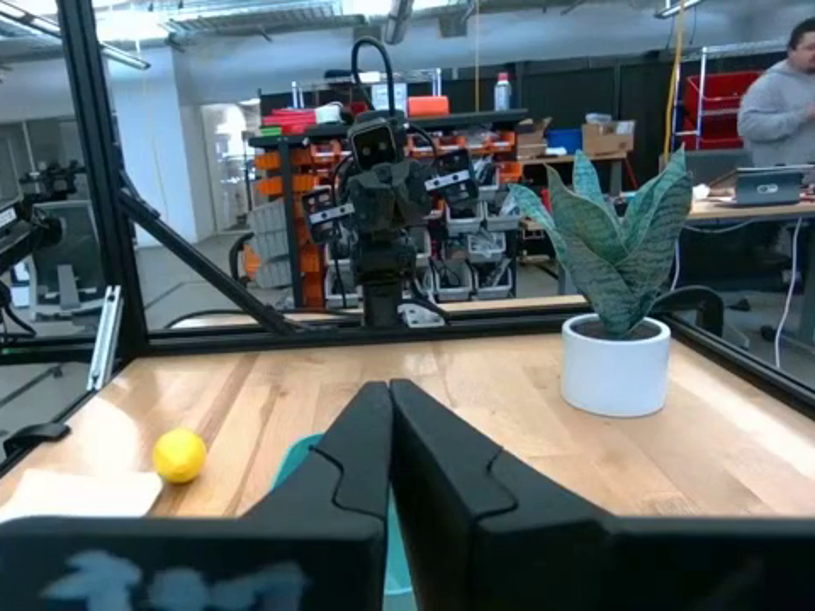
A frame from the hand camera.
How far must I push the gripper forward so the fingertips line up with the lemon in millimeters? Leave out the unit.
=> 289
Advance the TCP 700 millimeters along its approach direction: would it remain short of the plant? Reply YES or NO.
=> NO
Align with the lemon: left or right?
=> left
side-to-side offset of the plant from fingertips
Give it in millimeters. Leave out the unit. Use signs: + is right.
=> 232
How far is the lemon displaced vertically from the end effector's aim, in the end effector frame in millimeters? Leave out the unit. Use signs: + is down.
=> 212
